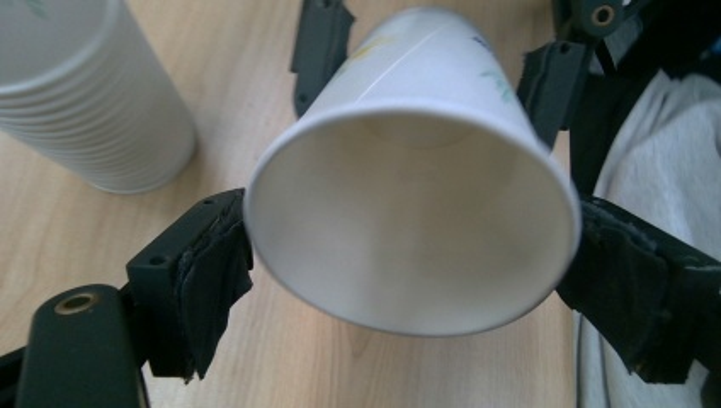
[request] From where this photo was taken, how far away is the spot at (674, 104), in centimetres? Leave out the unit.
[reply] 26.7
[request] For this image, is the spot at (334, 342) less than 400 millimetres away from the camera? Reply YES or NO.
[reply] YES.
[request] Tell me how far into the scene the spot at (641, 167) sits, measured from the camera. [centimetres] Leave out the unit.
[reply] 22.1
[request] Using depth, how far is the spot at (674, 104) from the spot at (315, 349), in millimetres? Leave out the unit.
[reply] 303
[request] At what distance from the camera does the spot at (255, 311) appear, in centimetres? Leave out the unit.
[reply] 20.4
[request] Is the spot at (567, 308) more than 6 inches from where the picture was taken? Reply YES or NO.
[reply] YES.
